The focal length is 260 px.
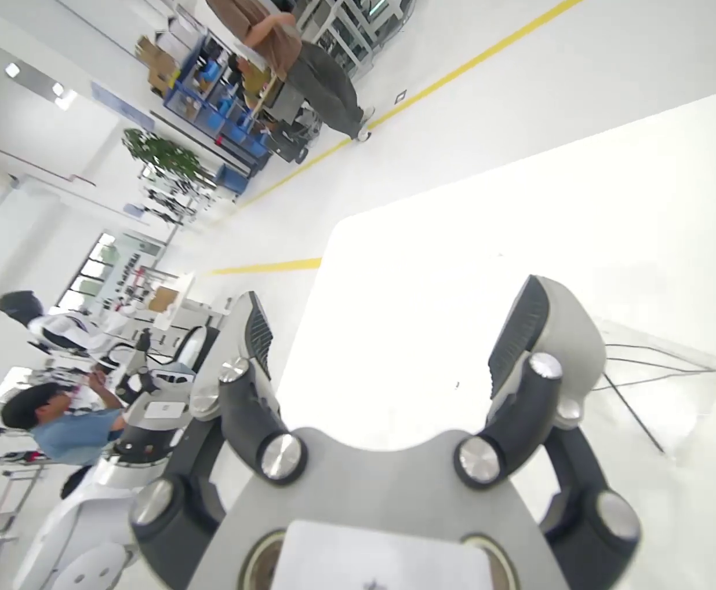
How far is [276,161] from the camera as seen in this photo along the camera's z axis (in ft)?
14.897

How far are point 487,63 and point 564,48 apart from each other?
0.513 metres

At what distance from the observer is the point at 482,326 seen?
1.196 feet

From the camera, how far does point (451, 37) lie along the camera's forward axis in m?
1.955

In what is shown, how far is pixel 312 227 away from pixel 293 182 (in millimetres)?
1362

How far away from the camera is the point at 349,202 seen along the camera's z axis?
7.267 ft

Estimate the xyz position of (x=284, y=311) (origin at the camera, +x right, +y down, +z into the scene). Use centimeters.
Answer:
(-61.4, 12.7, 231.0)

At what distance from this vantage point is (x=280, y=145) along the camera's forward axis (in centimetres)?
357.6

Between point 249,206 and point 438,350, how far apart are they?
4861 millimetres

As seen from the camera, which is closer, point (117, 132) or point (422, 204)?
point (422, 204)

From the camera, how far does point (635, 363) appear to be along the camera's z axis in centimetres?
23.9

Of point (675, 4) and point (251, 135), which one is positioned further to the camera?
point (251, 135)

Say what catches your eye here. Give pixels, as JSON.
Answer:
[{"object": "zip tie", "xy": [632, 415]}]

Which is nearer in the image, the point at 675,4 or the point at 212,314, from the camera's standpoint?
the point at 675,4

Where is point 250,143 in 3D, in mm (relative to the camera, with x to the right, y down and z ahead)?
(-1890, -2736, 4619)

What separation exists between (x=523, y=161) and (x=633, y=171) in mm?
151

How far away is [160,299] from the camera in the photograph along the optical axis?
271.6cm

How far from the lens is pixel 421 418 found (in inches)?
15.34
